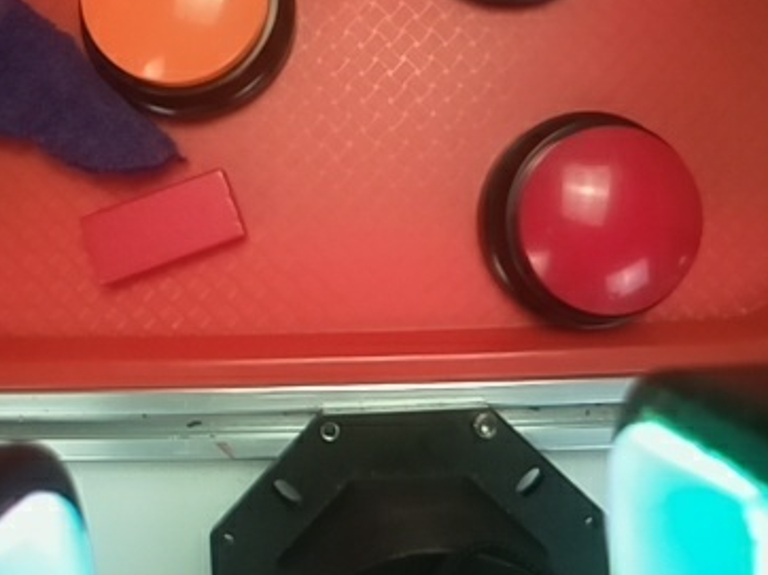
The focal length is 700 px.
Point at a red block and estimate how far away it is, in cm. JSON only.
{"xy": [164, 225], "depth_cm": 28.3}
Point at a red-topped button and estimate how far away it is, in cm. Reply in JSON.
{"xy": [599, 215], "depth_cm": 25.6}
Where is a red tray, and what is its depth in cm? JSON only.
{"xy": [344, 327], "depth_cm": 29.0}
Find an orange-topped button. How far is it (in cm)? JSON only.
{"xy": [181, 1], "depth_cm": 25.7}
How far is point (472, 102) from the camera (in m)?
0.29
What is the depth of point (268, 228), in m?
0.29
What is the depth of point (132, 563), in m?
0.30
